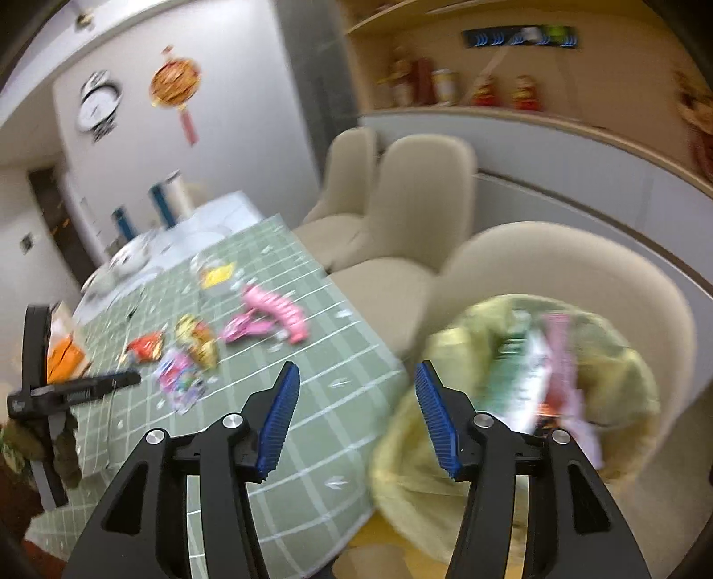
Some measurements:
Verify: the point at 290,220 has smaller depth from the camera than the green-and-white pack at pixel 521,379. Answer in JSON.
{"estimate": false}
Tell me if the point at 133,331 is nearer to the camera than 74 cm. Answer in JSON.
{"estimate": true}
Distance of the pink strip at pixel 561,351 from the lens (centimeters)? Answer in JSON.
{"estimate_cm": 21.8}
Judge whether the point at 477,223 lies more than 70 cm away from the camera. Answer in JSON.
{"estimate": true}
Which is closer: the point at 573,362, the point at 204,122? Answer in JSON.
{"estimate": "point at 573,362"}
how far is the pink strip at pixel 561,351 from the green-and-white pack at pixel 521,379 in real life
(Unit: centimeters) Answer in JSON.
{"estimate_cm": 6.3}
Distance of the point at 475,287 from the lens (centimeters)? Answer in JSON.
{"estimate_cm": 28.6}
